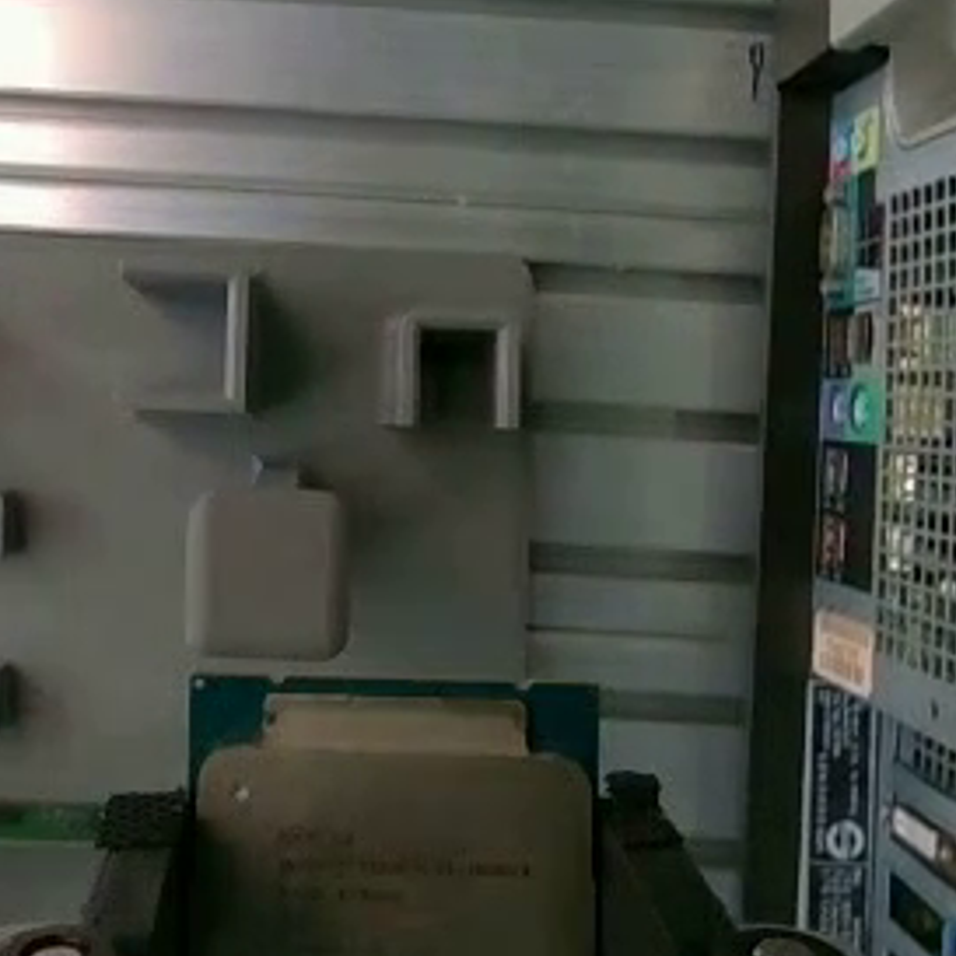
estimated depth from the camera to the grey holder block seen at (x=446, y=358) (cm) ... 38.0
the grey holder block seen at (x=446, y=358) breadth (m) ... 0.035
